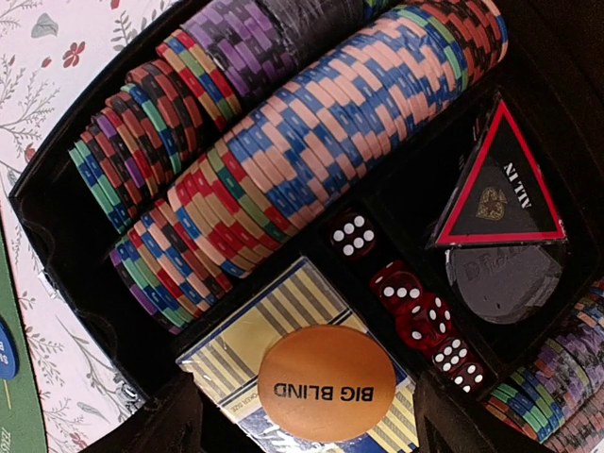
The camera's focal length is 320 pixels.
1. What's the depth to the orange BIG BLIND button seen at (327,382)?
Its depth is about 10.0 cm.
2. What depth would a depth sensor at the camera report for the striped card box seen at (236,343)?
Roughly 10.6 cm from the viewpoint.
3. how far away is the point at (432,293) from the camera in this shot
Somewhere near 11.3 cm.
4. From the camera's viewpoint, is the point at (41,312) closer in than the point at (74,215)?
Nope.
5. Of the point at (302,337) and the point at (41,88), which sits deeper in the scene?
The point at (41,88) is further.
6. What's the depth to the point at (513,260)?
Around 11.3 cm.
